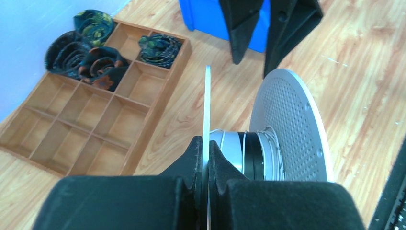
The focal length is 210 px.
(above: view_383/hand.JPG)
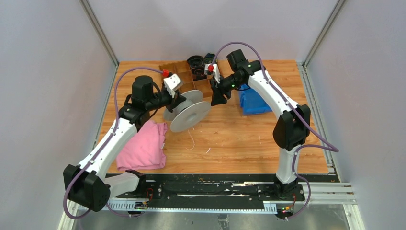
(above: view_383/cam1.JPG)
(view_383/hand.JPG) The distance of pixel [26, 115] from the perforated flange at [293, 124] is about 51 centimetres.
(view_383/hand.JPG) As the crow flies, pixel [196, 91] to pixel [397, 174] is 40 centimetres.
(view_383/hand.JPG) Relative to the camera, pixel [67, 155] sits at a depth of 41 centimetres.
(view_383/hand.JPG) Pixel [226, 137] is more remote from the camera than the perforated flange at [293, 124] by 3 centimetres.
